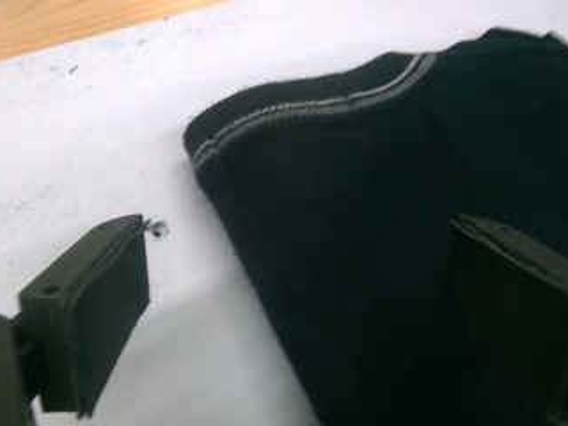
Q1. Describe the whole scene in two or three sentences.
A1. A piece of dark fabric with two pale stripes along its banded edge lies on a white, slightly marked surface. Two dark gripper fingers come in from the left and right sides of the view. A strip of light wood shows in the top left corner.

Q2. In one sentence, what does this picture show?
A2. It shows a dark cloth item with a light-striped edge lying on a white surface, seen between the two dark fingers of a gripper.

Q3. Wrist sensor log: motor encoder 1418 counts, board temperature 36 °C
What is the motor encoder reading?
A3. The motor encoder reads 1418 counts.

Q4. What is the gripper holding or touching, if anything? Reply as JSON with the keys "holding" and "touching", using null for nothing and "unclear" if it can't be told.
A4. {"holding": null, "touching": "unclear"}

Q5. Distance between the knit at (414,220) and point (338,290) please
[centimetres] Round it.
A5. 4 centimeters

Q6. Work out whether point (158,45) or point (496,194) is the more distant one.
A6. point (158,45)

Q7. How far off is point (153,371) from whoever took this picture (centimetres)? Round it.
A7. 11 centimeters

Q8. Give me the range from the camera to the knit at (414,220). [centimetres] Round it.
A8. 13 centimeters

